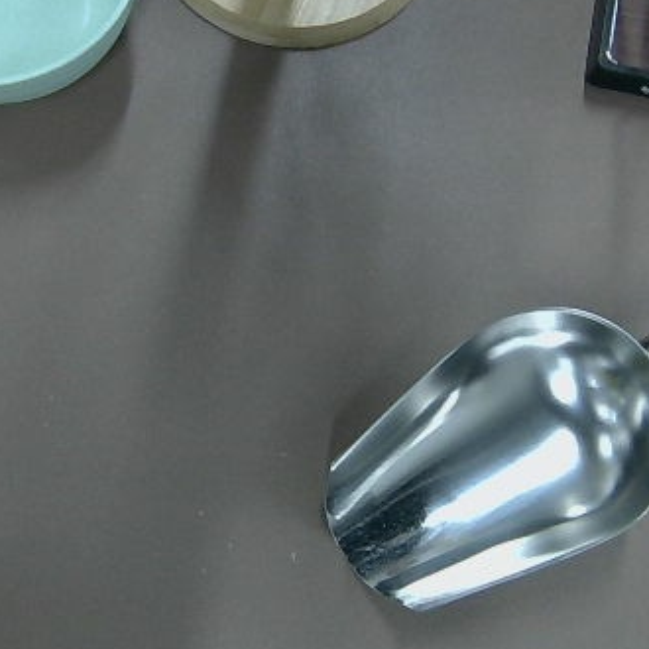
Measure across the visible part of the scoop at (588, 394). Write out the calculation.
Real size ≈ 9.0 cm
Edges: (551, 309), (642, 516)
Apparent size = √((642 − 551)² + (516 − 309)²) = 226 px
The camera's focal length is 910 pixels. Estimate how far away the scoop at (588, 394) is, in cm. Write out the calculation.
Depth = focal length × real size / apparent size = 910 × 9.0 / 226 = 36.2 cm
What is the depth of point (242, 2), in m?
0.443
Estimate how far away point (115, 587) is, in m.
0.382
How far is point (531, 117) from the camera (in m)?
0.445
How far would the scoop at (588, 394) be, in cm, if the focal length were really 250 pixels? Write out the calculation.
Depth = focal length × real size / apparent size = 250 × 9.0 / 226 = 10.0 cm
